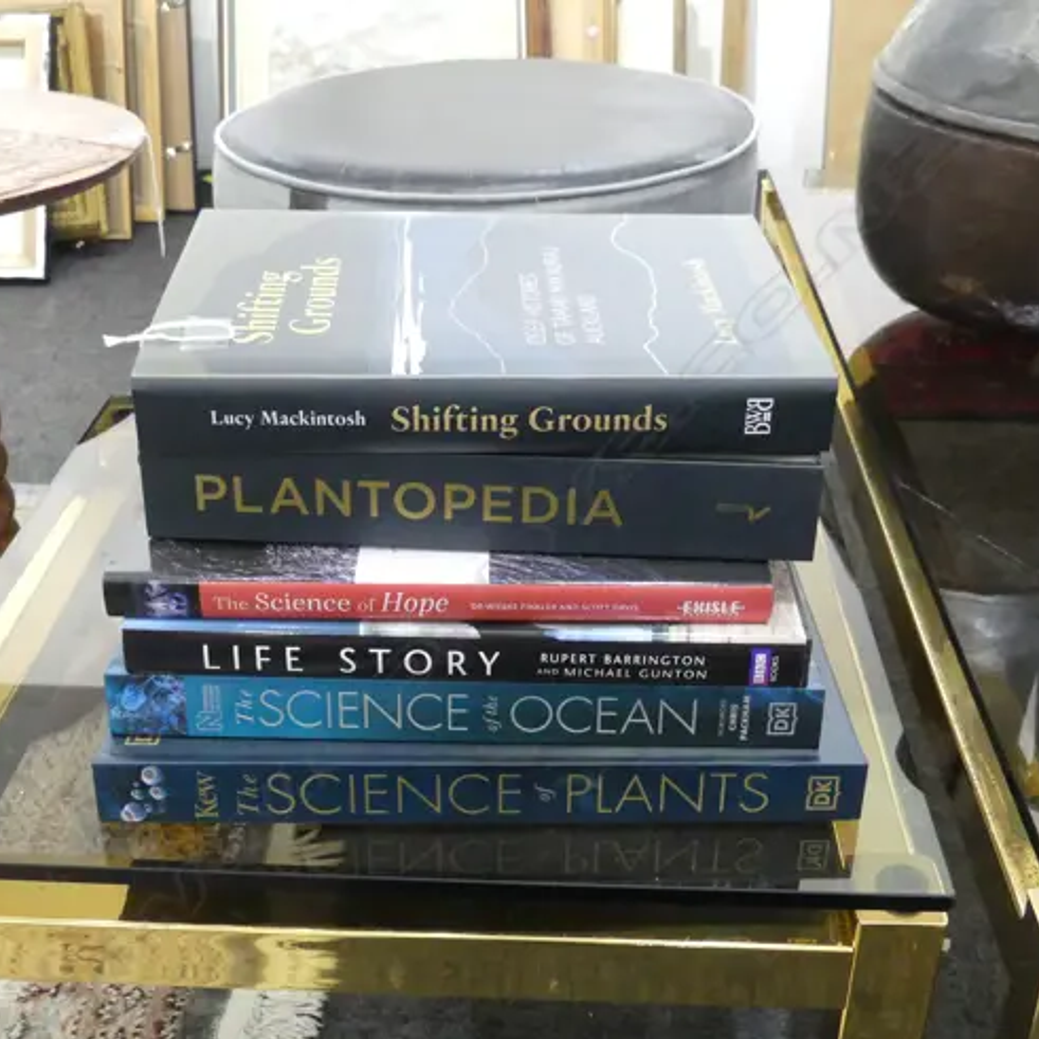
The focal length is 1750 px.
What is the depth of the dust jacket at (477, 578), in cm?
76.6
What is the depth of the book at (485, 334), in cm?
75.3
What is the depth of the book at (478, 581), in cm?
76.6
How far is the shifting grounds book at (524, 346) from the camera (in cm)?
75.3
